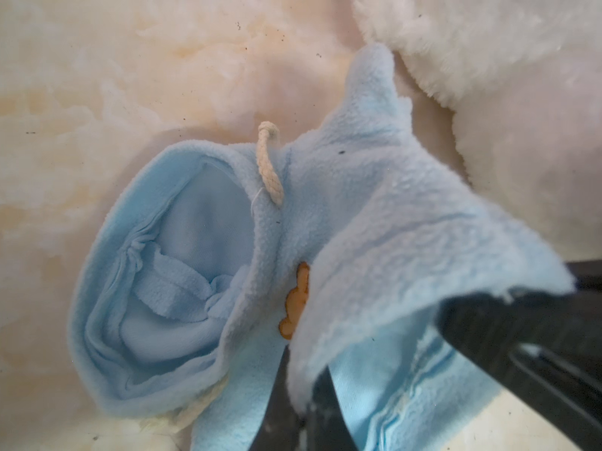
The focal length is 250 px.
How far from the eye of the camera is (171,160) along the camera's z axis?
0.373 feet

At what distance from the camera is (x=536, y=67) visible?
0.121 meters

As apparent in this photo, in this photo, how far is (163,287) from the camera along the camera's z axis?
0.393 feet

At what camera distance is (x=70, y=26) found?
0.425 ft

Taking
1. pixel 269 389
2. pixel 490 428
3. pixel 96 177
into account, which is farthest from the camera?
pixel 490 428

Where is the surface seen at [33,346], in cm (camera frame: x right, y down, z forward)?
(-12.3, 5.2, 11.8)

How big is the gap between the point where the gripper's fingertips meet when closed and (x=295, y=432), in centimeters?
3.6

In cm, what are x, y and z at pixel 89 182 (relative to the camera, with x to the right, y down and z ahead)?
(-10.8, -2.1, 12.7)

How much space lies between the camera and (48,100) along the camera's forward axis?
0.125 metres

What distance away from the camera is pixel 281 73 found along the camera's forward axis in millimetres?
157

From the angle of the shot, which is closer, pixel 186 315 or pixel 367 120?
pixel 367 120

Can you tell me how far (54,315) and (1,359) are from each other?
0.024 meters

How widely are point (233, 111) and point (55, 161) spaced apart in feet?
0.303

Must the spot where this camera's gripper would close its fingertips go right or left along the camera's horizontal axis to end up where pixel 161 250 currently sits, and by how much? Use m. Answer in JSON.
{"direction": "left", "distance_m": 0.067}

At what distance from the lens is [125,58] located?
0.135 meters

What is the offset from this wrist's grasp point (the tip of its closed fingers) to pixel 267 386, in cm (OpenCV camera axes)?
(-1.2, 1.3, 0.7)

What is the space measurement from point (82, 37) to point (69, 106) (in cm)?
3.7

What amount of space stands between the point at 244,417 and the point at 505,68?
202 millimetres

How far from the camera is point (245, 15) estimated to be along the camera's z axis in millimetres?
154

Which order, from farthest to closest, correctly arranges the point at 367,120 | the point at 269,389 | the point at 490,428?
1. the point at 490,428
2. the point at 269,389
3. the point at 367,120

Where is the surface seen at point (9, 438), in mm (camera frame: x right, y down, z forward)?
(-127, 87, 114)

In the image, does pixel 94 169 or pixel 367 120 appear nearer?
pixel 367 120

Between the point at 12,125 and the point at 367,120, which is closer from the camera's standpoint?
the point at 367,120

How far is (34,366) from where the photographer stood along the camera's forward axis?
117 mm

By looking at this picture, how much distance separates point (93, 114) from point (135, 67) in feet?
0.108

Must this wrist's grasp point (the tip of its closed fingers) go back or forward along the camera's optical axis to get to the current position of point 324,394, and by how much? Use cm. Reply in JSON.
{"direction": "back", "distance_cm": 2.7}

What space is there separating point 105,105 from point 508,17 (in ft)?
0.678
